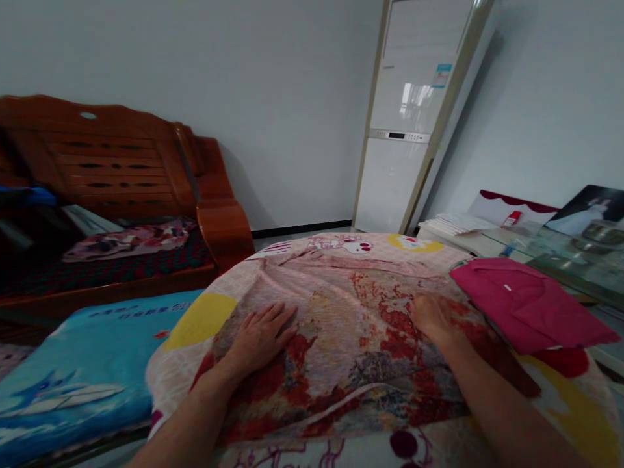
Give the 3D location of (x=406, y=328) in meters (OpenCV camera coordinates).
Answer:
(0.191, 0.259, 0.379)

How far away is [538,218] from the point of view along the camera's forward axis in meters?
0.90

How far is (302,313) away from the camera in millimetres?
444

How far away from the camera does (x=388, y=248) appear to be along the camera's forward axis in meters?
0.70

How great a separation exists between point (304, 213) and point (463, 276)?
59.49 inches

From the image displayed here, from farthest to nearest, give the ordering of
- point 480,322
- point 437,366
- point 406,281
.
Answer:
point 406,281 → point 480,322 → point 437,366

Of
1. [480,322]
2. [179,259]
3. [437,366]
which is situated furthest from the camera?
[179,259]

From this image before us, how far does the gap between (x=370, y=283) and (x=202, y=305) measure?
37.6 centimetres

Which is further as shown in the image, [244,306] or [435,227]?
[435,227]

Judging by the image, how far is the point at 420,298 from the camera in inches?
14.34

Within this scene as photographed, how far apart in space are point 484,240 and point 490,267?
2.180ft

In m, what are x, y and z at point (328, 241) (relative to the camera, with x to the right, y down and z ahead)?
(0.065, 0.036, 0.761)

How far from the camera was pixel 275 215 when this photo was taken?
6.412 feet

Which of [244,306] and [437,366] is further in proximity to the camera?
[244,306]

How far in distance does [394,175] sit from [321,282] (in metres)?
1.59

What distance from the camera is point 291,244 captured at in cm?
73.6

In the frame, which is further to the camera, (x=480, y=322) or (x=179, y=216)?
(x=179, y=216)

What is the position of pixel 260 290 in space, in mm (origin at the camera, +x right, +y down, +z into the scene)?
(-114, 176, 523)

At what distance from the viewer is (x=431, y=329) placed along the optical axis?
1.011 feet

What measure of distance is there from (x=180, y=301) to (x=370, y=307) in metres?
0.51

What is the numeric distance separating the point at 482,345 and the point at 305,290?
407 mm

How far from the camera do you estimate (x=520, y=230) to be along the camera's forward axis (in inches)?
37.32

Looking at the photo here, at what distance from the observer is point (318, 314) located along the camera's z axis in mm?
439
